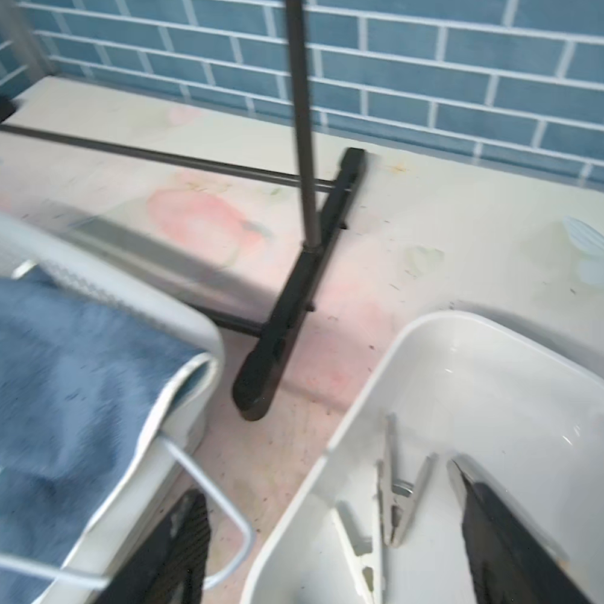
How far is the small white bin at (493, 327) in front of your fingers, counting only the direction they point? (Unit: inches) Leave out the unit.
7.3
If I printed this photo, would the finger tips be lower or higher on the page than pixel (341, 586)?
higher
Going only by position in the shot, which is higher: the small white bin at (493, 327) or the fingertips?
the small white bin at (493, 327)
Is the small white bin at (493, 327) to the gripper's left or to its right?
right
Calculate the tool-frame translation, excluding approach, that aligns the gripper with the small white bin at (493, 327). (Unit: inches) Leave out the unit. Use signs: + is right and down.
4.7, 3.1
